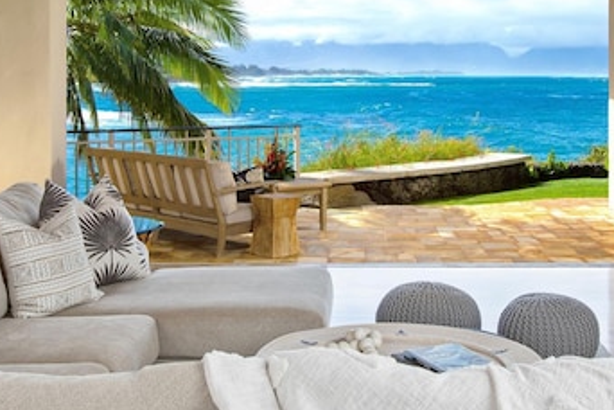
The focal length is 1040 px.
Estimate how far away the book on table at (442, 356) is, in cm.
302.7
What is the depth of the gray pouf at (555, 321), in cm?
368.6
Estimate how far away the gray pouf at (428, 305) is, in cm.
381.2
